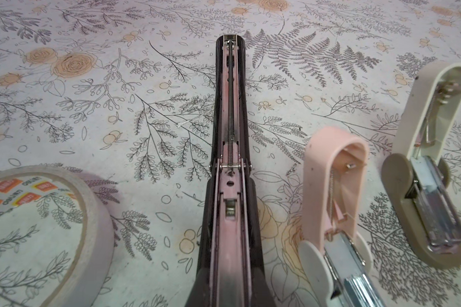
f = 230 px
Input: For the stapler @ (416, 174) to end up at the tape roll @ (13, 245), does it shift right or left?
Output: left
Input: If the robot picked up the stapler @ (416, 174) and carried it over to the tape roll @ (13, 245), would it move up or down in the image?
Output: down
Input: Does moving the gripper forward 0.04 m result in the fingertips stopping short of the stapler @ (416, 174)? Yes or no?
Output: Yes
